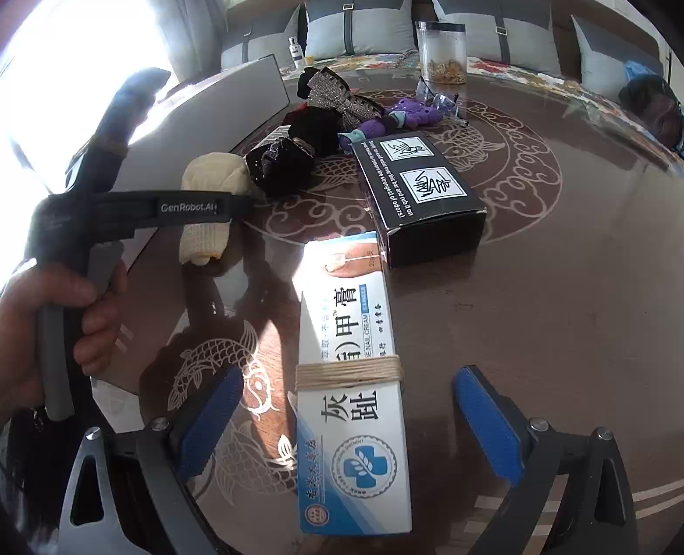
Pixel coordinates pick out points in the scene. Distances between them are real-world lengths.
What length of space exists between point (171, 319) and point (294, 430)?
0.412ft

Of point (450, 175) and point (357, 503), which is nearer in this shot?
point (357, 503)

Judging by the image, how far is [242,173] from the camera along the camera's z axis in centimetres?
19.5

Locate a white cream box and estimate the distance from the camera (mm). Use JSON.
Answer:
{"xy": [357, 446], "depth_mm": 81}

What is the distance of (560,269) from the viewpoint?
0.420ft

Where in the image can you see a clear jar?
[441,51]

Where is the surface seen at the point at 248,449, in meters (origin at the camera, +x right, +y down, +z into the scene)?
(-0.048, 0.086, 0.110)

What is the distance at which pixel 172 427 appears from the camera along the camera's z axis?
0.06 m

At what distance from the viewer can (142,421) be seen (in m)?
0.13

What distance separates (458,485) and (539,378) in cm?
6.4

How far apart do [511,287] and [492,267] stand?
0.02 metres

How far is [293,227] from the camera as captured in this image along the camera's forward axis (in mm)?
192

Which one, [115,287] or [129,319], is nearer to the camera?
[115,287]

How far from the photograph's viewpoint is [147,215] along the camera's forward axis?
0.10 m

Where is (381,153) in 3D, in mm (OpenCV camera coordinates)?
(26, -83, 166)

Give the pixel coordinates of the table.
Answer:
(584, 297)

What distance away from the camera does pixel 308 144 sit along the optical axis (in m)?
0.22

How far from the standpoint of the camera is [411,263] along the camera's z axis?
5.91 inches

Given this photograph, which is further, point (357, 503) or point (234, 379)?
point (234, 379)

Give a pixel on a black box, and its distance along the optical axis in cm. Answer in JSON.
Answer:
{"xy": [419, 192], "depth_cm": 13.6}

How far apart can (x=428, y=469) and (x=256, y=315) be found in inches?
4.93
